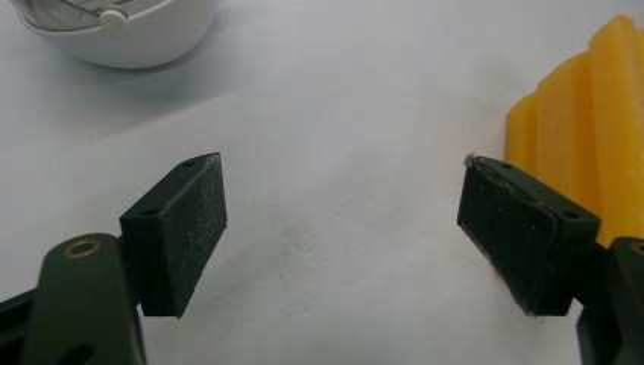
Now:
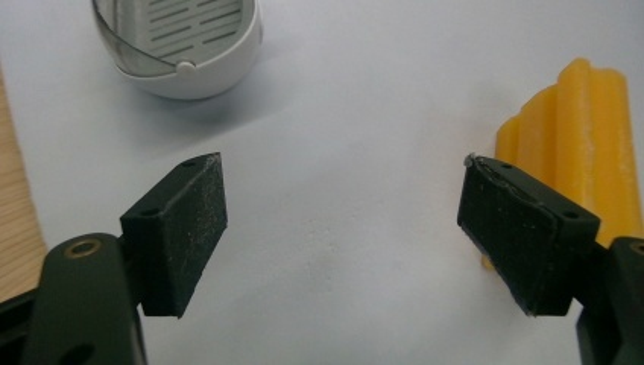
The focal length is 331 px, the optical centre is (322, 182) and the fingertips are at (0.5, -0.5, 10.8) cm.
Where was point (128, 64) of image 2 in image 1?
[40, 17]
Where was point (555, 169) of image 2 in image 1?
[595, 153]
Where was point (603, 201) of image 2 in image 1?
out of view
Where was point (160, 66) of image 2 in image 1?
[84, 18]
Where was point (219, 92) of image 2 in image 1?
[169, 60]
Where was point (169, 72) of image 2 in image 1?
[93, 25]
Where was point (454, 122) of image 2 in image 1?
[458, 102]
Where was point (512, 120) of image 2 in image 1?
[527, 100]
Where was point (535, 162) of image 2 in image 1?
[564, 146]
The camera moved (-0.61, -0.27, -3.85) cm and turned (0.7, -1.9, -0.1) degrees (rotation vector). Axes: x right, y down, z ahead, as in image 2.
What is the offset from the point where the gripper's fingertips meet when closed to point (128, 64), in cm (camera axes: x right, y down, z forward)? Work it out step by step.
Match in image 1: (40, 17)
Lens distortion: small
With the camera's turn undone = (40, 17) rotated by (-0.7, 1.9, 0.1) degrees = (60, 26)
Shift in x = 60 - 128 = -68 px
Pixels from centre = 60 - 322 = -262 px
Depth = (focal length * move right - pixels from centre * move ahead) / shift = (331 * (-0.61) - (-262) * (-3.85)) / (-68) = (-201.91 - 1008.7) / (-68) = -1210.61 / (-68) = 17.8 cm
Right of the camera = (x - centre x) * depth / focal length = (128 - 322) * 17.8 / 331 = -10.4 cm
Down from the camera = (y - centre y) * depth / focal length = (64 - 182) * 17.8 / 331 = -6.3 cm
From the fingertips = (right, down, depth) - fingertips = (-10.4, -6.3, 17.8) - (0.5, -0.5, 10.8) = (-10.9, -5.8, 7.0) cm
Would closing now pinch that exact spot? no
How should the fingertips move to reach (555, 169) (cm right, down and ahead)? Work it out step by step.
Match in image 1: (595, 153)
Lens distortion: small
With the camera's turn undone = (595, 153) rotated by (-0.7, 1.9, 0.1) degrees = (614, 157)
Shift in x = 614 - 555 = 59 px
Pixels from centre = 614 - 322 = 292 px
Depth = (focal length * move right - pixels from centre * move ahead) / shift = (331 * (-0.61) - 292 * (-3.85)) / 59 = (-201.91 - (-1124.2)) / 59 = 922.29 / 59 = 15.6 cm
Right of the camera = (x - centre x) * depth / focal length = (555 - 322) * 15.6 / 331 = 11.0 cm
Down from the camera = (y - centre y) * depth / focal length = (169 - 182) * 15.6 / 331 = -0.6 cm
From the fingertips = (right, down, depth) - fingertips = (11.0, -0.6, 15.6) - (0.5, -0.5, 10.8) = (10.5, -0.1, 4.8) cm
Would closing now pinch that exact spot? no
